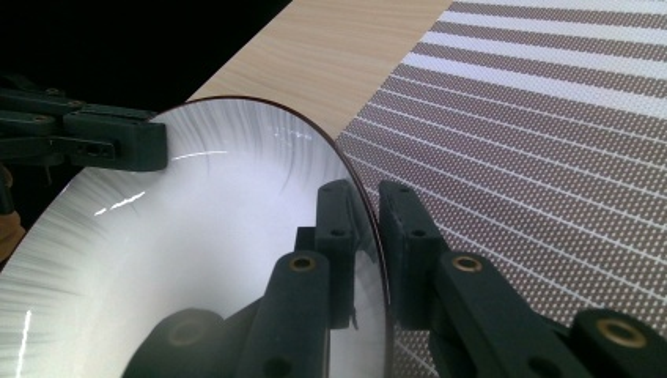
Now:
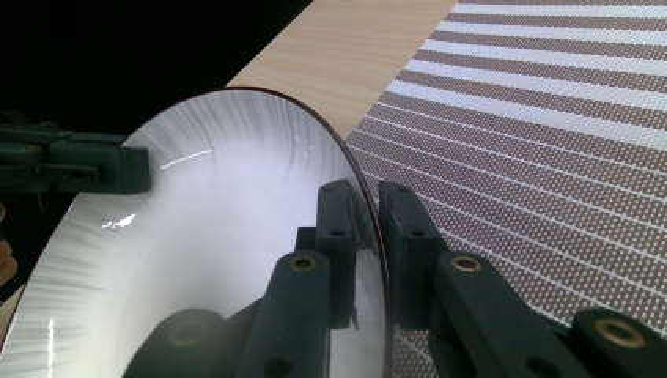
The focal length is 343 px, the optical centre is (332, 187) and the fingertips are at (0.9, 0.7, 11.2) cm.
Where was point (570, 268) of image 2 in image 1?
[566, 266]
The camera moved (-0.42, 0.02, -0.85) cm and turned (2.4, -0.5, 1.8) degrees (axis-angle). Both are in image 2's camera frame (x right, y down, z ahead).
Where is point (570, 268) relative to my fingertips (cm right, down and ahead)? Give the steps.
Same point in image 1: (566, 266)
Lens distortion: small
With the camera's turn undone = (566, 266) rotated by (-2.4, 0.5, -1.8) degrees = (575, 274)
Disparity in y = 274 − 268 = 6 px, too small to triangulate
Depth ≈ 13.3 cm
Right of the camera = (x − centre x) × depth ÷ focal length = (570 − 332) × 13.3 ÷ 343 = 9.2 cm
Down from the camera = (y − centre y) × depth ÷ focal length = (268 − 187) × 13.3 ÷ 343 = 3.1 cm
From the fingertips = (right, down, depth) − fingertips = (9.2, 3.1, 13.3) − (0.9, 0.7, 11.2) = (8.3, 2.4, 2.1) cm
Between the fingers? no
